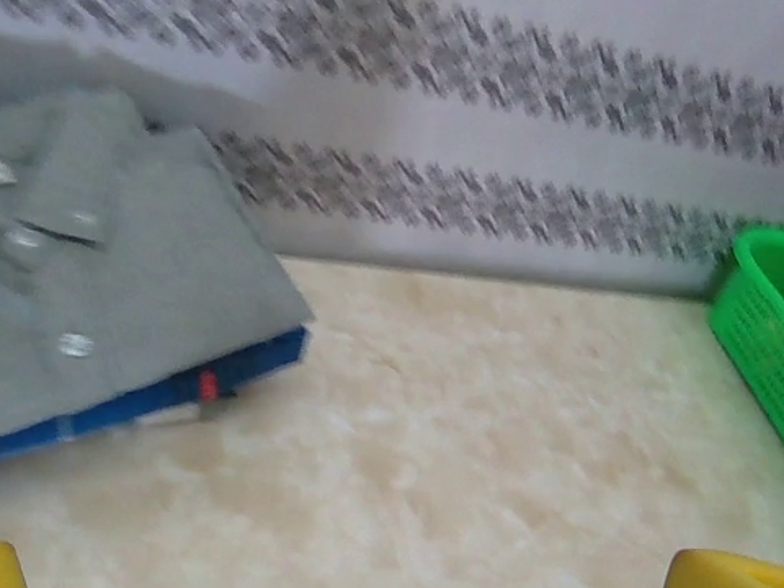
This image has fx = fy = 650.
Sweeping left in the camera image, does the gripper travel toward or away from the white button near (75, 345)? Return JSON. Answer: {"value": "toward"}
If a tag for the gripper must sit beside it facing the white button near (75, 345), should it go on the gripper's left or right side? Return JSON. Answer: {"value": "left"}
